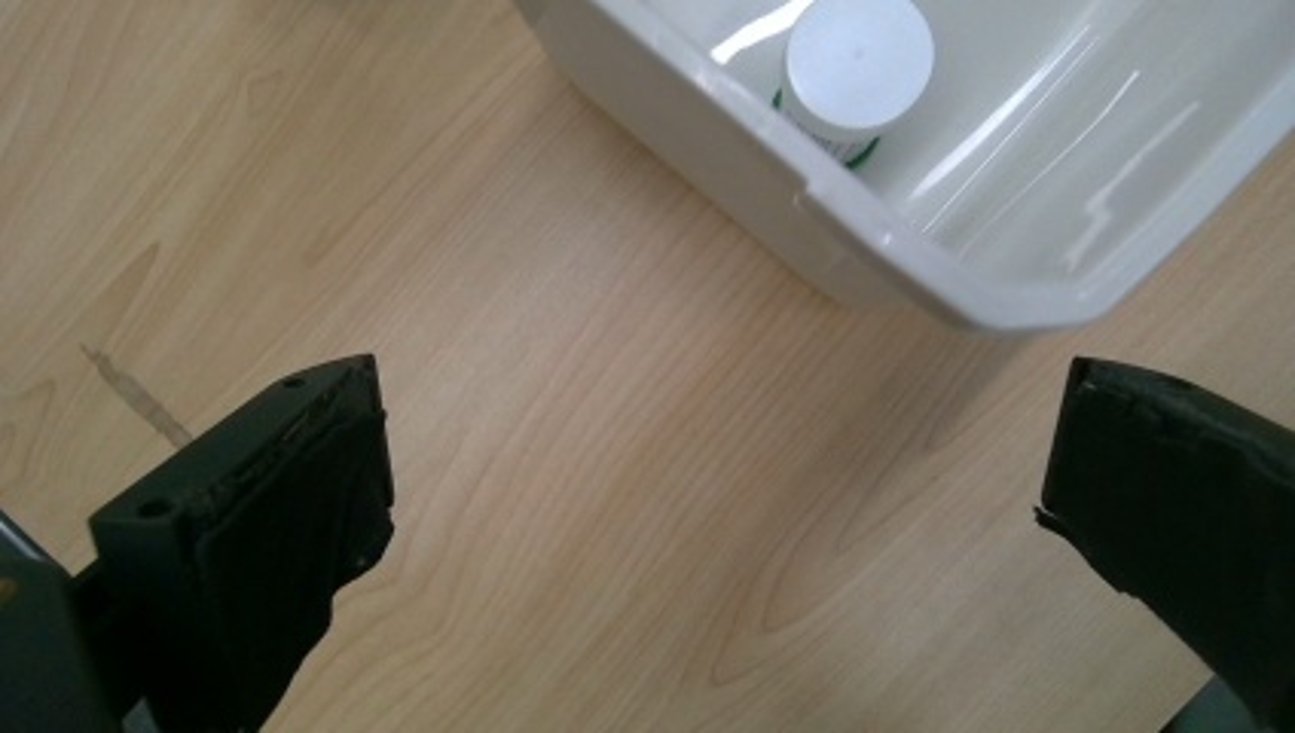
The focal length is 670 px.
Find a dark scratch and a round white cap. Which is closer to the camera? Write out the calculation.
Dark scratch: pixel (126, 389), depth ≈ 26.4 cm
Round white cap: pixel (859, 47), depth ≈ 18.1 cm
Depths: 18.1 < 26.4
Closer: round white cap
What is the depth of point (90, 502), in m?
0.266
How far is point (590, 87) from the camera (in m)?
0.227
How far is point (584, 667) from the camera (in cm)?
25.1
